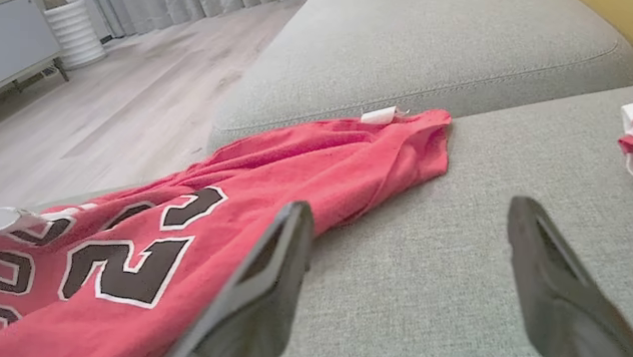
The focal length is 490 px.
Can you tell how far the surface at (533, 81) is from the camera? Report lengths in mm. Write numbers in words. five hundred twenty-two millimetres
Can you tell how far the surface at (52, 0) is from the camera? Report lengths in mm. Write numbers in words. three thousand two hundred twenty-nine millimetres
Can you tell how far the surface at (93, 292) is from the camera? Report lengths in mm. Write numbers in words. two hundred sixty-four millimetres
